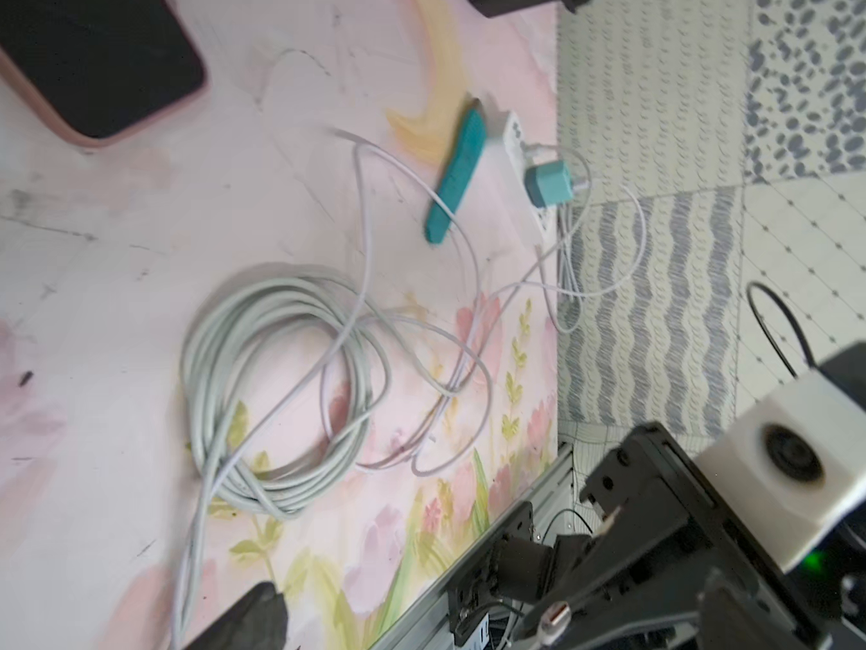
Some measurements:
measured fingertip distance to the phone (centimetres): 24.1
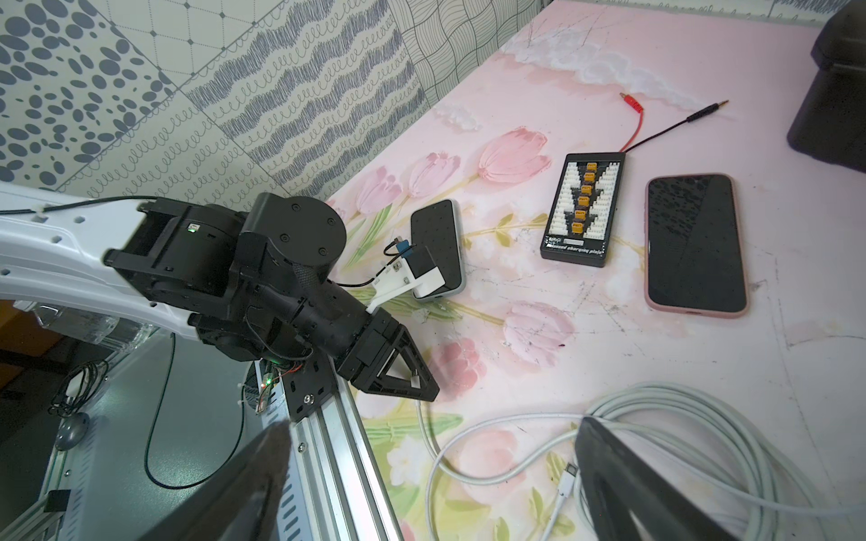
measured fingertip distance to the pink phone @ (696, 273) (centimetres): 32.1
